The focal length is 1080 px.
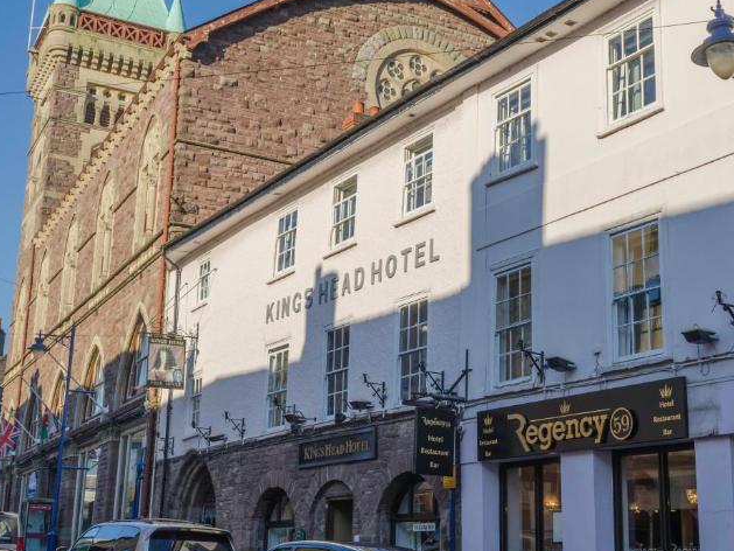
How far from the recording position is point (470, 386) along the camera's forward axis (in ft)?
58.0

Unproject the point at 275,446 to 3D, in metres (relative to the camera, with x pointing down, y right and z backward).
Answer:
(3.64, -1.93, -23.18)

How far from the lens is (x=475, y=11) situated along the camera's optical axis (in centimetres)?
3643

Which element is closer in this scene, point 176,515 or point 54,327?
point 176,515

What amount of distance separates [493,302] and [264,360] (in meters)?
8.31

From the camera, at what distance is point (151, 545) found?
16.5m

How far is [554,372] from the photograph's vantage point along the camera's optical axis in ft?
52.1

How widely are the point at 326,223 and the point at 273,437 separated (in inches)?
185

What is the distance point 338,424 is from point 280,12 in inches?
669

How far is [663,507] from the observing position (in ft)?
46.6

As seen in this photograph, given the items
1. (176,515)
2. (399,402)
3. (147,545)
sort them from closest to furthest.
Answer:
(147,545)
(399,402)
(176,515)

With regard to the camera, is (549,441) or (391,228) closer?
(549,441)

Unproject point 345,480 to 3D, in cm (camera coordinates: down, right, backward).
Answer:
(386, -39, -2043)

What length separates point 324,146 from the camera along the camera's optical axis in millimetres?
22826

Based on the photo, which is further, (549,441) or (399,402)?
(399,402)

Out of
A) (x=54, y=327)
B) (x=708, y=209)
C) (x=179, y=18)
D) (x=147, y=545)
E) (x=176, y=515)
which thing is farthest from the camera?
(x=179, y=18)

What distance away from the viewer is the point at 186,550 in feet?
55.1

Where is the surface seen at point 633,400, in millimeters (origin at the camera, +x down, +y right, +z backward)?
(1684, 3566, -14260)

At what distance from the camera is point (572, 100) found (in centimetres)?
1659

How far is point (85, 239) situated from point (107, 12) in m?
27.2

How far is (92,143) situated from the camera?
6240 centimetres

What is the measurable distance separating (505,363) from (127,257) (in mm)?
21516

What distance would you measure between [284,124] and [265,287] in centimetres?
981
